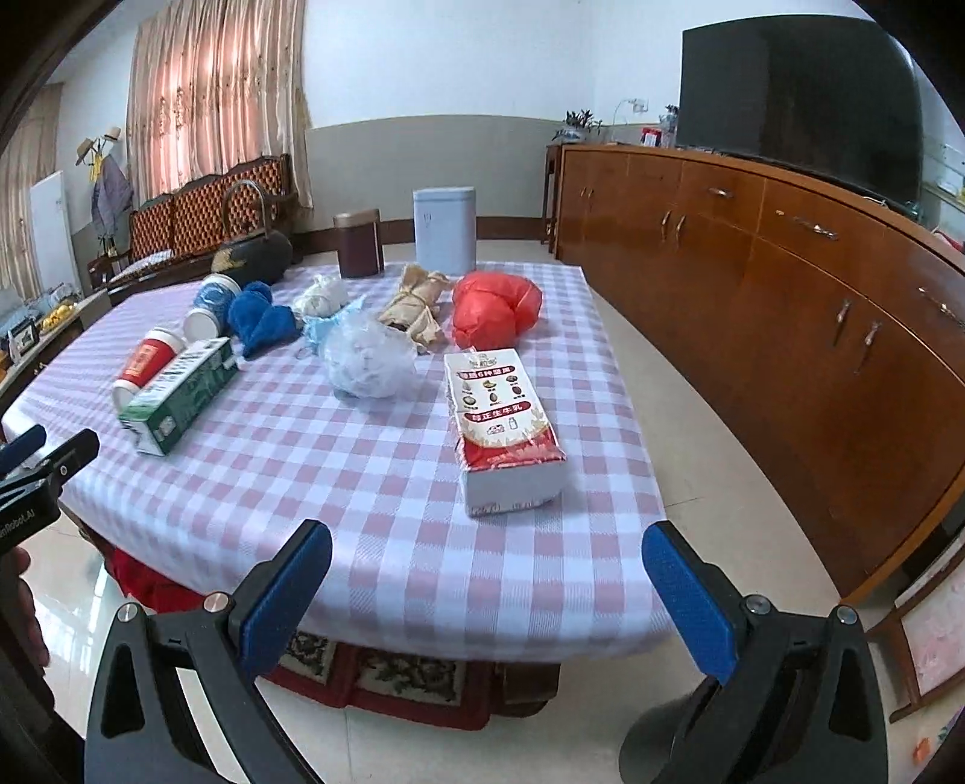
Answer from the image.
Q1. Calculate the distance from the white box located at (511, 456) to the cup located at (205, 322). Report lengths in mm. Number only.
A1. 395

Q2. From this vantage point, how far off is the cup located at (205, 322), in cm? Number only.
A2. 33.2

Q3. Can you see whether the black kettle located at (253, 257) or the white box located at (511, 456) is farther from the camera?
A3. black kettle

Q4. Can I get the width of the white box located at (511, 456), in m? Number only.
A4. 0.048

